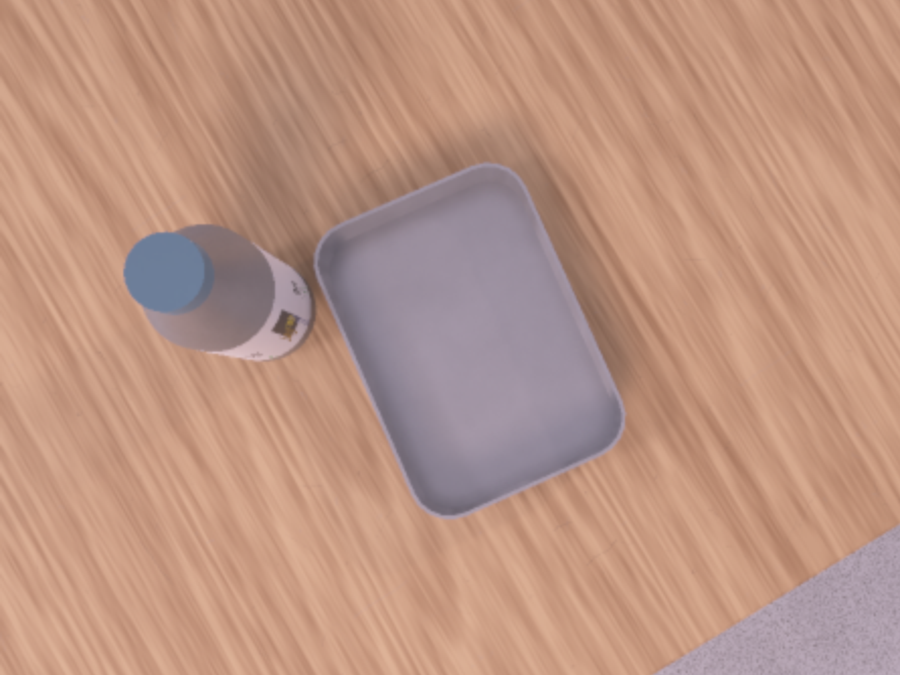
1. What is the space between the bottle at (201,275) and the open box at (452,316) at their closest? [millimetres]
9
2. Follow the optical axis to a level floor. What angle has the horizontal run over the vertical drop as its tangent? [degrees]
5
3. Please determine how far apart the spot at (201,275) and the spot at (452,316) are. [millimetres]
181
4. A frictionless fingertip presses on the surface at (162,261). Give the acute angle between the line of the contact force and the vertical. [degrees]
0
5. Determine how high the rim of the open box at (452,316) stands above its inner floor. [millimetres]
34
